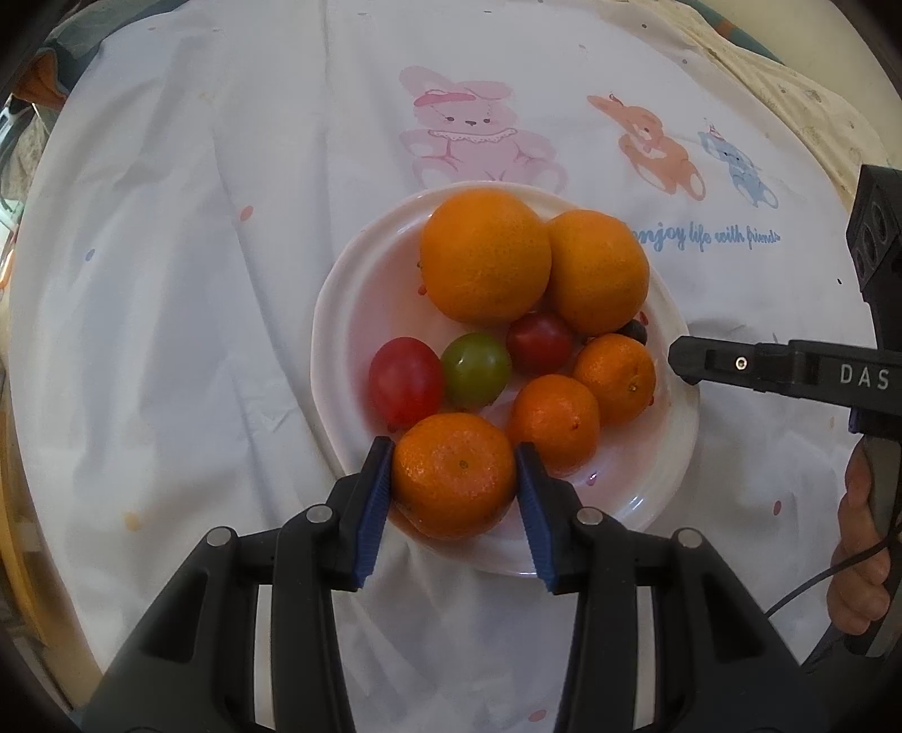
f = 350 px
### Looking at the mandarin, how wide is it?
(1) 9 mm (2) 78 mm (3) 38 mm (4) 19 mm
(3)

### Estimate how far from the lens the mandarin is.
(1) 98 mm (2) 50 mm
(1)

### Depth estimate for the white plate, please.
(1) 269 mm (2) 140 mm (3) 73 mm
(2)

